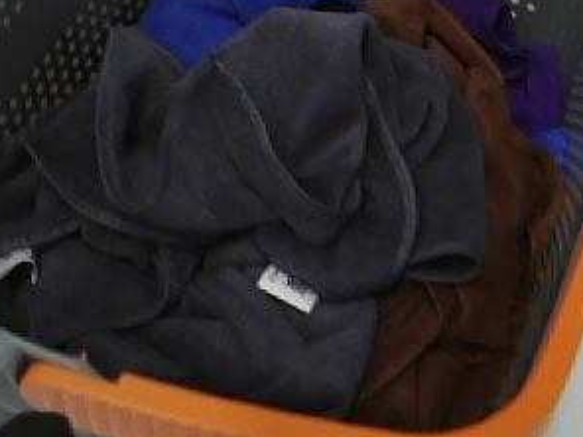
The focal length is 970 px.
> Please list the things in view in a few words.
Dark grey, brown, blue and purple fabrics, white tags, an orange-rimmed basket, part of a gripper
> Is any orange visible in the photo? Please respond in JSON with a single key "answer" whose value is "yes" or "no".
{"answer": "yes"}
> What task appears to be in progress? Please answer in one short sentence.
The gripper appears to be handling laundry in a basket.
> Note to self: check how much farther the spot @ column 235, row 215 is from the camera than the spot at column 576, row 335. Use a full sentence.
Compared with the spot at column 576, row 335, the spot @ column 235, row 215 is farther from the lens by 14.8 centimeters.
